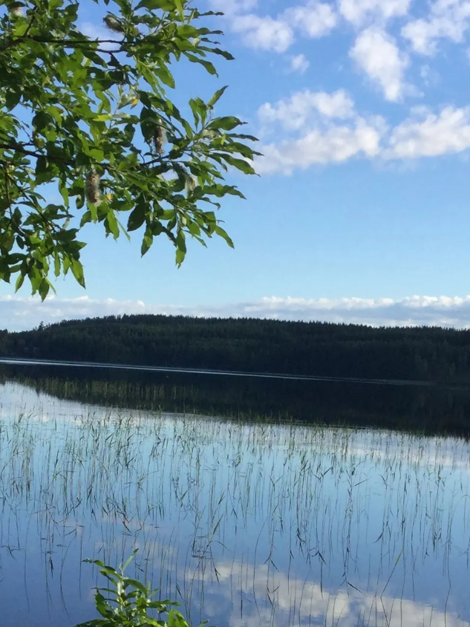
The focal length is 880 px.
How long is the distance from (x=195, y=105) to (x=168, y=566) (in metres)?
10.4

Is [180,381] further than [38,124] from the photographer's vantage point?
Yes

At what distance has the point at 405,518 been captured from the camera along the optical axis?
17.2 meters

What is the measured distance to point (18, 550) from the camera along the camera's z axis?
13254mm

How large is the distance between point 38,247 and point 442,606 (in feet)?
32.6

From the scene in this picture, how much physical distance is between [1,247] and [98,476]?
55.7 ft

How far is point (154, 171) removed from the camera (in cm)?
345

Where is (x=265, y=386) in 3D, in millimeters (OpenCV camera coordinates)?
(2529, 6159, 73063)

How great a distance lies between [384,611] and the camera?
37.0ft

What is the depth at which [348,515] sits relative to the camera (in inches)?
677

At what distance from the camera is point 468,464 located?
2554 cm

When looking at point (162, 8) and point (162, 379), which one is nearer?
point (162, 8)

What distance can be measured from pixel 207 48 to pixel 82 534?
12.2m

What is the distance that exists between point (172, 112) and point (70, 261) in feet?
2.18

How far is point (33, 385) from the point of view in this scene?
54.6 m

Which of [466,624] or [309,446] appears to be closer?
[466,624]

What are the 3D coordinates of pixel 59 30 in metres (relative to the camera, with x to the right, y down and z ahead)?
(-0.60, -0.95, 3.29)

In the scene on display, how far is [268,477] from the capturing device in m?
20.9

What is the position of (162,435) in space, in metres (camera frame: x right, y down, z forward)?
(-2.31, 3.95, 28.23)

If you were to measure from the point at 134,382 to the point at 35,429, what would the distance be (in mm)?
36676

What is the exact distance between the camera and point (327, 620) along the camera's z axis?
35.3 feet

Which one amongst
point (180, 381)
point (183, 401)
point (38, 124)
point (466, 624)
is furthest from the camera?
point (180, 381)

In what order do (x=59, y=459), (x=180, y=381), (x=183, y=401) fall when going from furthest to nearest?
1. (x=180, y=381)
2. (x=183, y=401)
3. (x=59, y=459)
